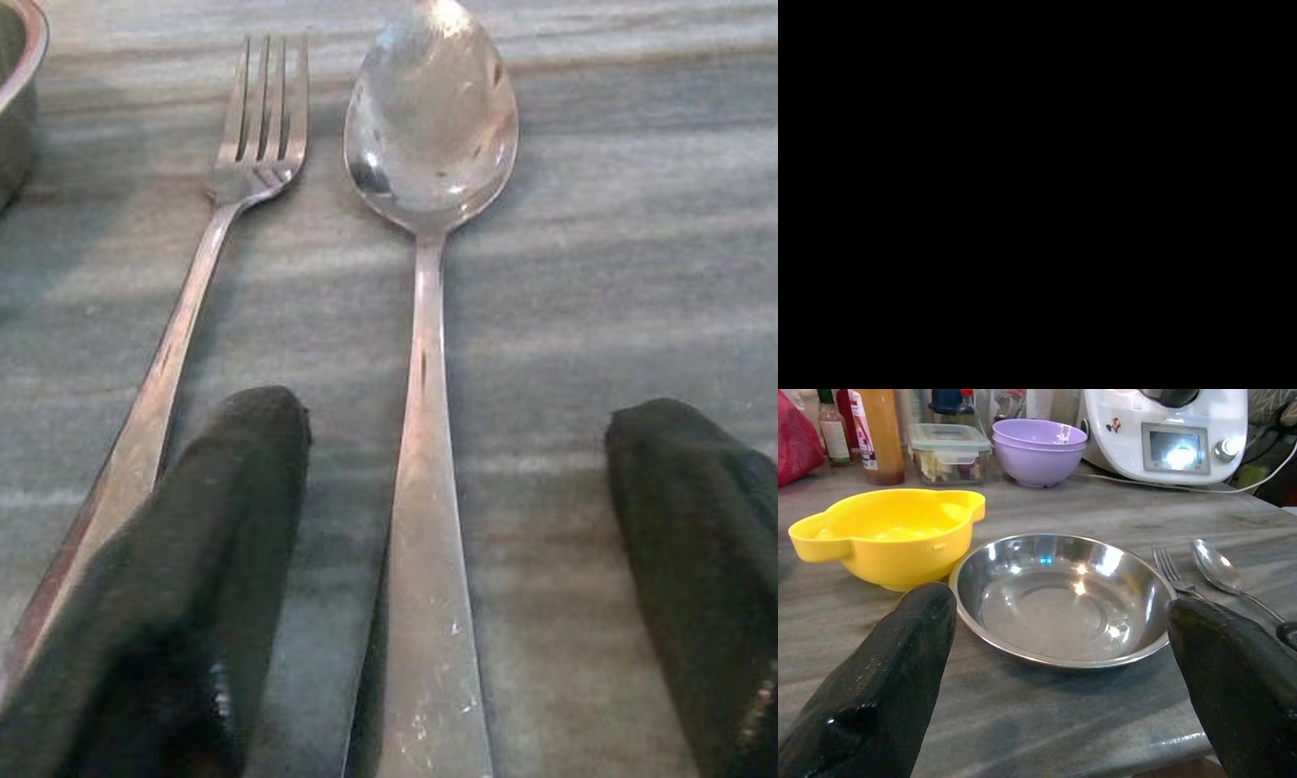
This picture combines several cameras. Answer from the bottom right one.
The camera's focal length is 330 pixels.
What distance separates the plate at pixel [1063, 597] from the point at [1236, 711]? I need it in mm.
200 millimetres

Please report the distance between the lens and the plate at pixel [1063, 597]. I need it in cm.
26.7 centimetres

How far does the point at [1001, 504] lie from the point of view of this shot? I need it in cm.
43.6 centimetres

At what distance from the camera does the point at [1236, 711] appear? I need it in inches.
2.7 inches

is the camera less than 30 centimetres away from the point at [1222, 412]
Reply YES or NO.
NO

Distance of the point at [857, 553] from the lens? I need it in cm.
21.5 centimetres

